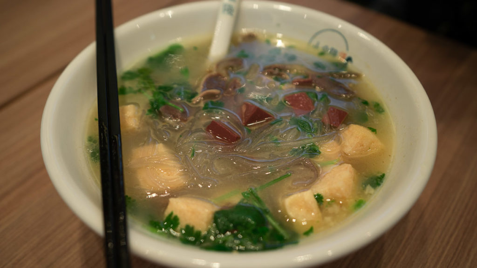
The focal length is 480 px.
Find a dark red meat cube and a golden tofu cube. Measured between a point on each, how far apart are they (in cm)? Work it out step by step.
Dark red meat cube: pixel (222, 132), depth ≈ 25.6 cm
Golden tofu cube: pixel (337, 183), depth ≈ 23.1 cm
Gap across the image ≈ 6.1 cm
Depth gap = 25.6 - 23.1 = 2.5 cm
Straight-line distance = sqrt(gap across the image^2 + depth gap^2) = sqrt(6.1^2 + 2.5^2) = 6.6 cm
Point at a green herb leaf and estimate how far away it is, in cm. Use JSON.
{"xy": [165, 56], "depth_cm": 31.3}
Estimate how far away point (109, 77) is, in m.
0.248
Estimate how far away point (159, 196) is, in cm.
23.2
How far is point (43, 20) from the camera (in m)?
0.378
